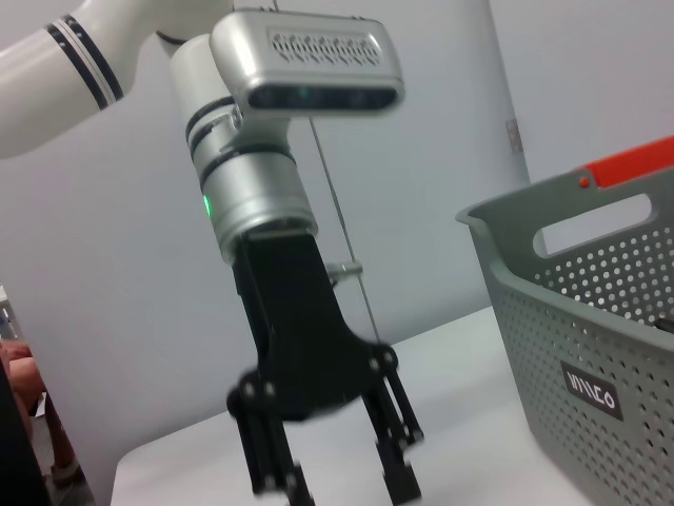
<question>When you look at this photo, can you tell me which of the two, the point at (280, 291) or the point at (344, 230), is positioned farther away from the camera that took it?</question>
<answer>The point at (344, 230)</answer>
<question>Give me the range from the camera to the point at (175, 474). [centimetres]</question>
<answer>67.1 cm</answer>
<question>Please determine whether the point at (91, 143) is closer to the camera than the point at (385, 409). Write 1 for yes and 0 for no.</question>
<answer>0</answer>
